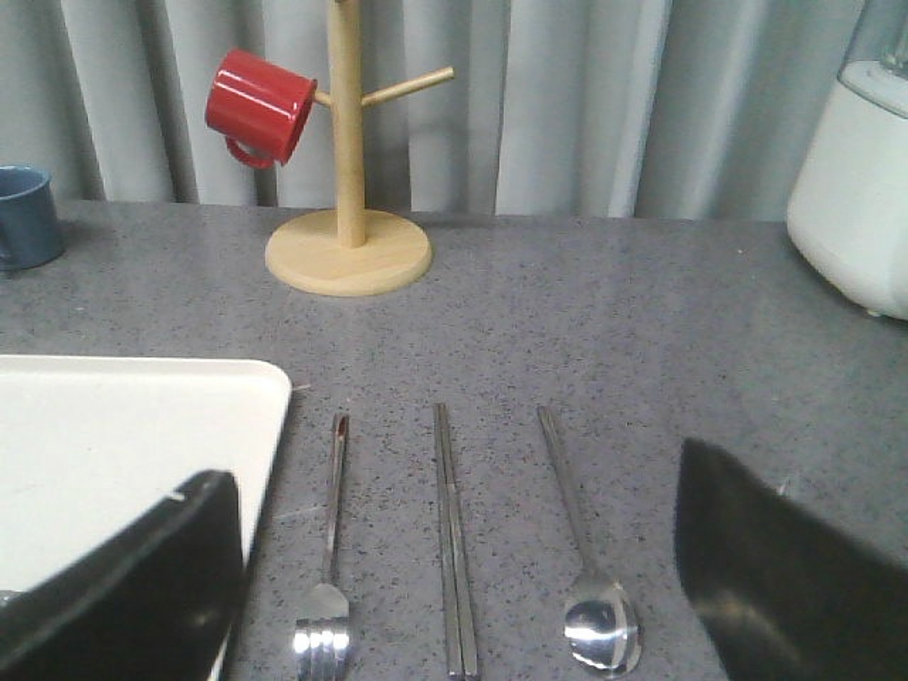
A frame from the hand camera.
1. If the spoon seen at (600, 617) is dragged toward the silver fork seen at (322, 624), which side of the spoon seen at (600, 617) leads, right or left?
Left.
2. Seen from the camera, is the motion left or right when the hand shifts sideways from where the spoon seen at (600, 617) is to where the silver fork seen at (322, 624) is?
Left.
